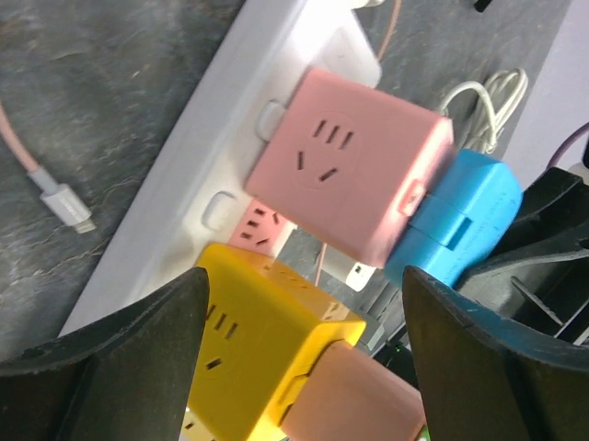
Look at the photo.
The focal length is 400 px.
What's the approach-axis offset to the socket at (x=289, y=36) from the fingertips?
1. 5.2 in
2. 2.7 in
2
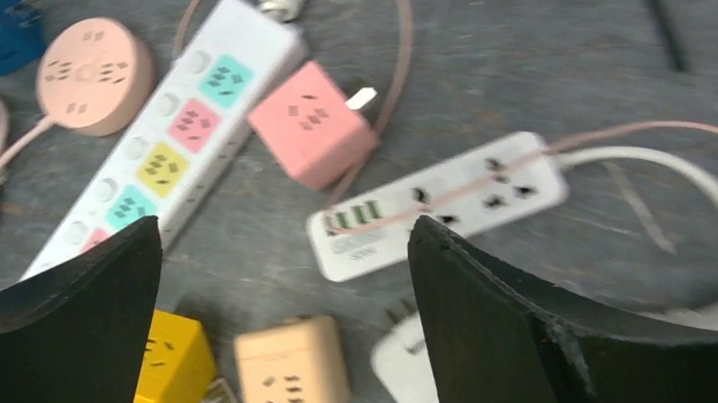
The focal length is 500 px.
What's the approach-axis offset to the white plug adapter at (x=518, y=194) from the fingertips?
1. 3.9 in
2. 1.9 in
1
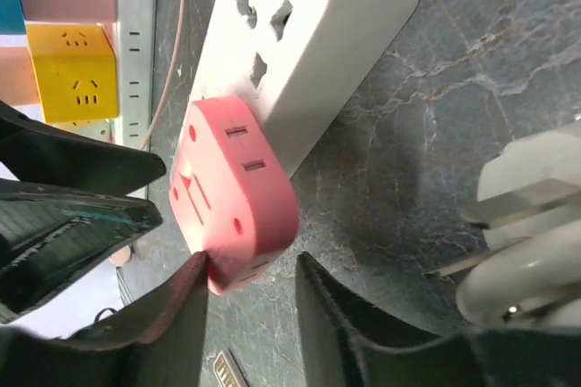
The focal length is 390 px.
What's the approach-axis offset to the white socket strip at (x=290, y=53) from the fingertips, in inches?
0.8 in
